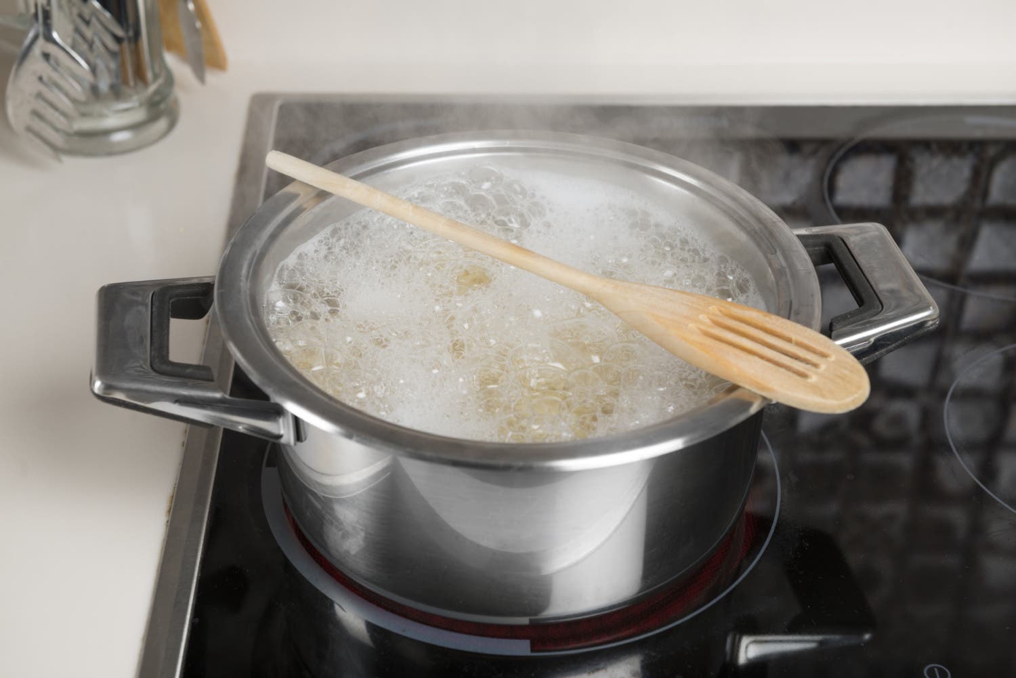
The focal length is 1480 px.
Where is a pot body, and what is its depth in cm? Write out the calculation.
Position in the image: (519, 527)
Edges: (300, 527), (739, 515)
Size in the image = √((739 − 300)² + (527 − 515)²) = 439 px
Physical size ≈ 18.0 cm
Depth = focal length × physical size / size in the image = 1480 × 18.0 / 439 = 60.7 cm
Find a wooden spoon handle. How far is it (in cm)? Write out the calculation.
Position in the image: (435, 223)
Edges: (267, 156), (599, 288)
Size in the image = √((599 − 267)² + (288 − 156)²) = 357 px
Physical size ≈ 16.2 cm
Depth = focal length × physical size / size in the image = 1480 × 16.2 / 357 = 67.2 cm
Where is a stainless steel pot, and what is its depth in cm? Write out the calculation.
Position in the image: (477, 486)
Edges: (99, 395), (934, 321)
Size in the image = √((934 − 99)² + (395 − 321)²) = 838 px
Physical size ≈ 34.7 cm
Depth = focal length × physical size / size in the image = 1480 × 34.7 / 838 = 61.3 cm
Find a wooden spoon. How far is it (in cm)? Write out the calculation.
Position in the image: (655, 309)
Edges: (265, 158), (867, 395)
Size in the image = √((867 − 265)² + (395 − 158)²) = 647 px
Physical size ≈ 26.7 cm
Depth = focal length × physical size / size in the image = 1480 × 26.7 / 647 = 61.1 cm
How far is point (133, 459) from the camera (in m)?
0.712
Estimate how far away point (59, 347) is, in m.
0.769
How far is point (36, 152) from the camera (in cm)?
91.1
